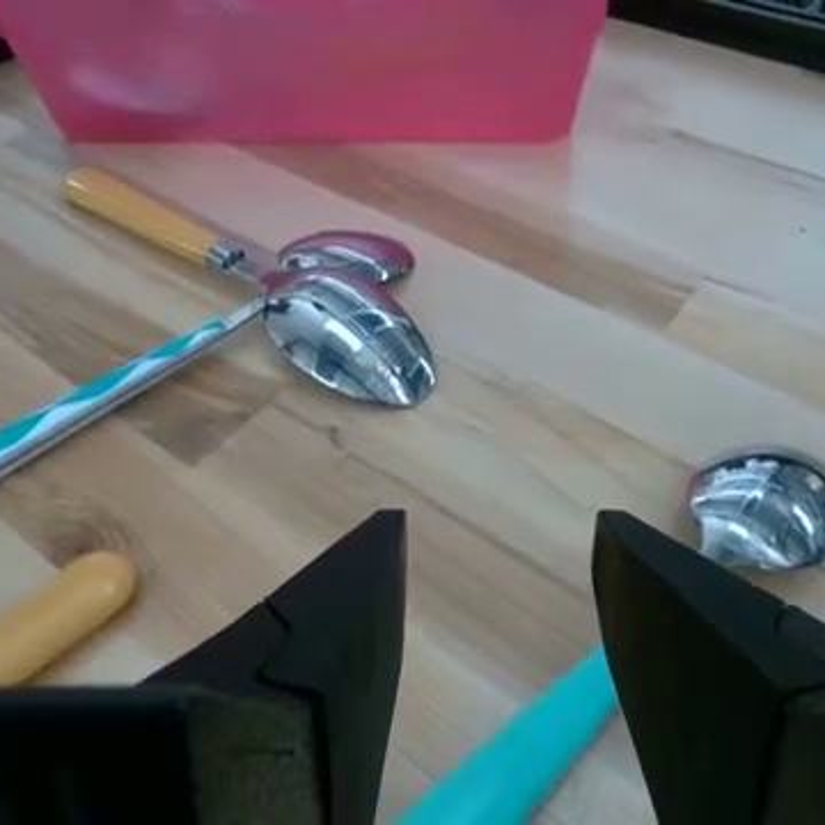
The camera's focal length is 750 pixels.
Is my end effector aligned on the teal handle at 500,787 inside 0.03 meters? No
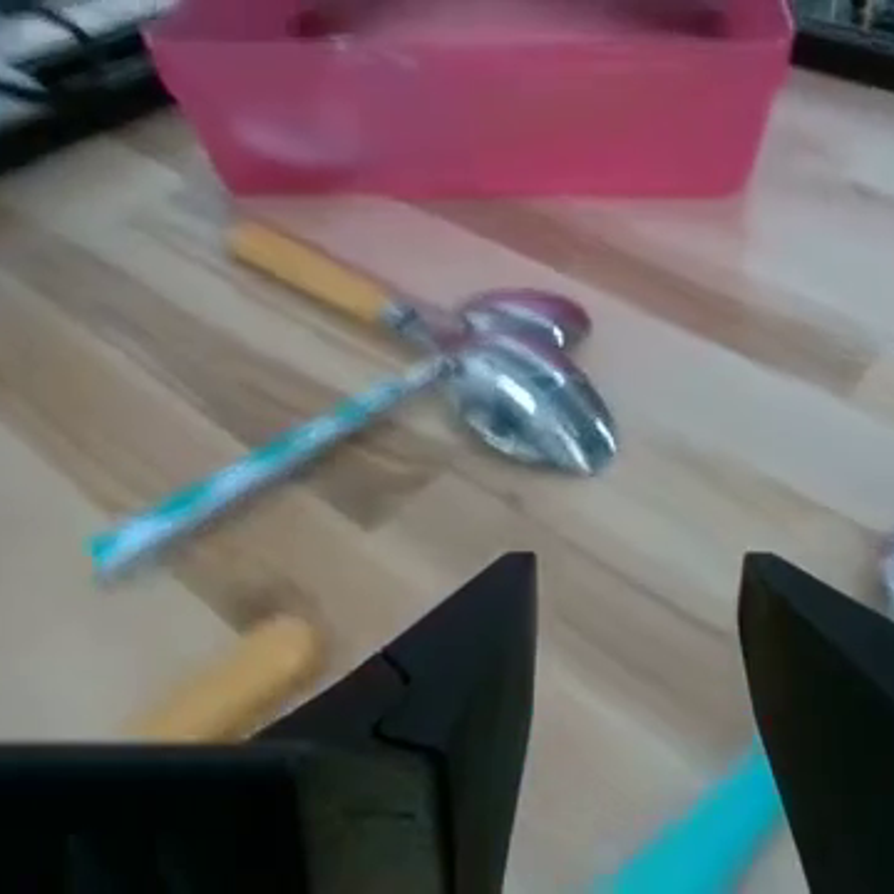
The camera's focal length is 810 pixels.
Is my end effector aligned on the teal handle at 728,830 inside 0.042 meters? No
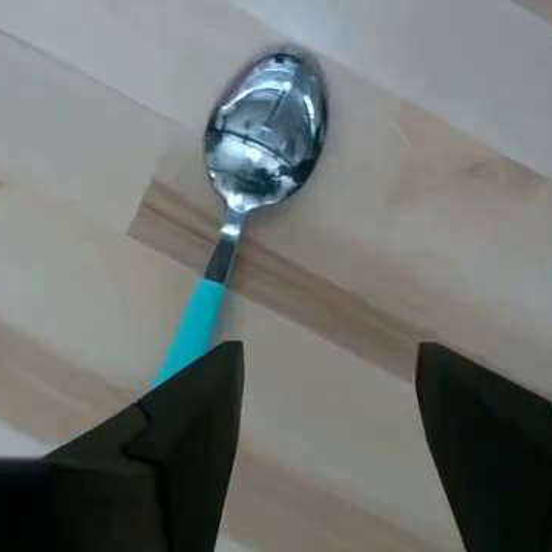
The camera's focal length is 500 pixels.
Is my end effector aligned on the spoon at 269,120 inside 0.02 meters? No
